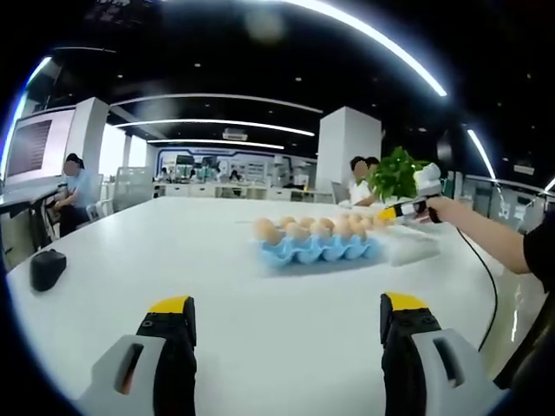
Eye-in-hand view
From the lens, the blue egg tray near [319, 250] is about 0.28 meters away.
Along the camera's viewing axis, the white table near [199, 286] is 0.19 meters out.
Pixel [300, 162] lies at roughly 5.67 meters from the camera.
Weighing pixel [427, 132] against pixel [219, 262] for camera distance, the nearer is pixel [219, 262].
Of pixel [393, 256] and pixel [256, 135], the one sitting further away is pixel [256, 135].
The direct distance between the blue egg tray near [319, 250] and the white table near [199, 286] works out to 0.18 meters.
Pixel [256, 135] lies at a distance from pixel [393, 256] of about 5.78 meters.
